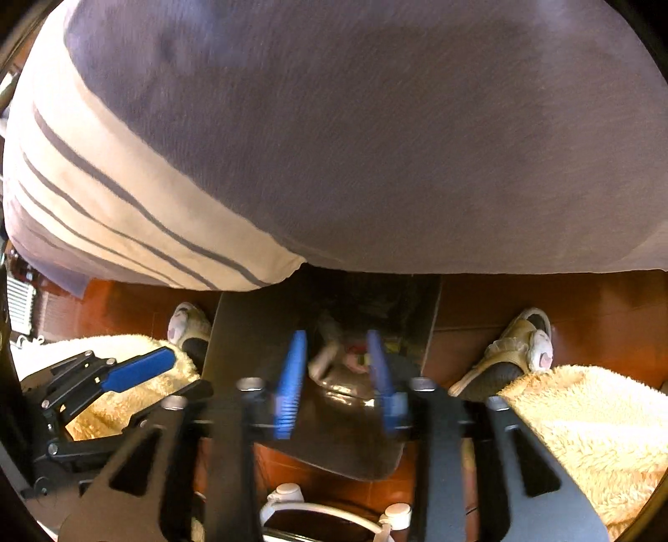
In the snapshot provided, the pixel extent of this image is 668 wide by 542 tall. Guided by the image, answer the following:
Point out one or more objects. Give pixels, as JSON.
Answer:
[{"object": "tube", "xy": [323, 356]}]

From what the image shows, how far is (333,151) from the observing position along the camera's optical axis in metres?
0.07

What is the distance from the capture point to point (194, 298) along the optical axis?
517 mm

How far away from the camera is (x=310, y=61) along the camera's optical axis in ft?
0.13

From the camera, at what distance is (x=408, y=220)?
0.10m

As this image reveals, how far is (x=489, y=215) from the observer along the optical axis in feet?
0.29

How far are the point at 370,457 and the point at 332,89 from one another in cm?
21.7

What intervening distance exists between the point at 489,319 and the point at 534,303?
9.1cm

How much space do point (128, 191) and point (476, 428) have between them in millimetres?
165

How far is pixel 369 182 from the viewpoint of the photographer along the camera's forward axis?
0.262 feet

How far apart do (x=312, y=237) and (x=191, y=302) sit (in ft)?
1.63

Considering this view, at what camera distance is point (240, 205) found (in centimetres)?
10.0

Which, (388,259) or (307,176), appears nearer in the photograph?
(307,176)

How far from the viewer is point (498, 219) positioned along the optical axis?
8.9 cm

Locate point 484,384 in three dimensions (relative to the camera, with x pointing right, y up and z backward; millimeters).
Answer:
(209, -151, -290)

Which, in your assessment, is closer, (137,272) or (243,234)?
(243,234)

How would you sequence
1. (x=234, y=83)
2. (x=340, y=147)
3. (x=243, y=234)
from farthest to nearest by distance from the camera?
(x=243, y=234) → (x=340, y=147) → (x=234, y=83)

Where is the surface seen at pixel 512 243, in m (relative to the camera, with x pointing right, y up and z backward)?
(0.090, 0.016, -0.107)
